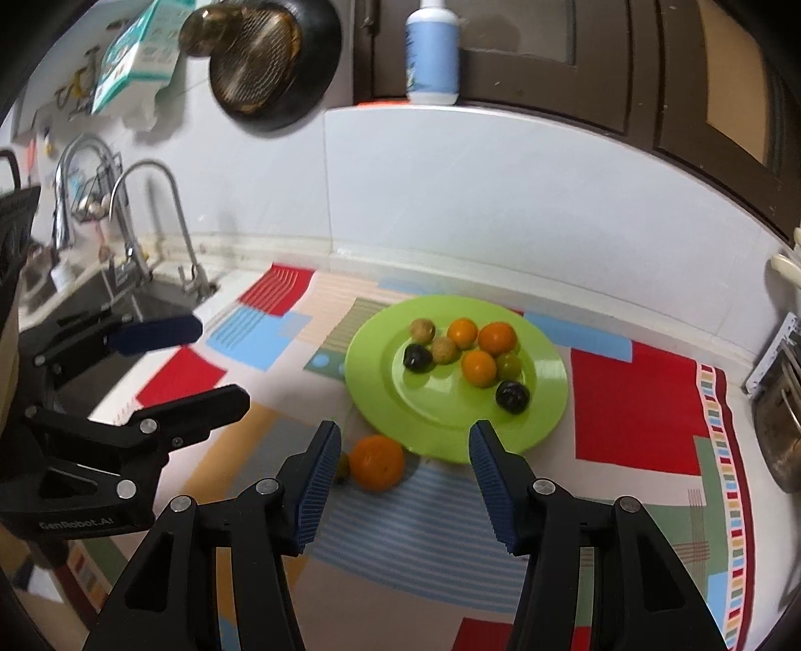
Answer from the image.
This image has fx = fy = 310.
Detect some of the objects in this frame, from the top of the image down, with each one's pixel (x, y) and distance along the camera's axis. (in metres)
metal faucet: [198, 283]; 0.424 m
light brown round fruit: [422, 331]; 0.319 m
orange fruit: [463, 332]; 0.315 m
orange fruit: [496, 339]; 0.298 m
light brown round fruit: [444, 350]; 0.301 m
dark purple fruit: [417, 358]; 0.291 m
orange fruit: [478, 367]; 0.276 m
dark purple fruit: [513, 397]; 0.251 m
green plate: [432, 414]; 0.264 m
orange fruit: [377, 462]; 0.200 m

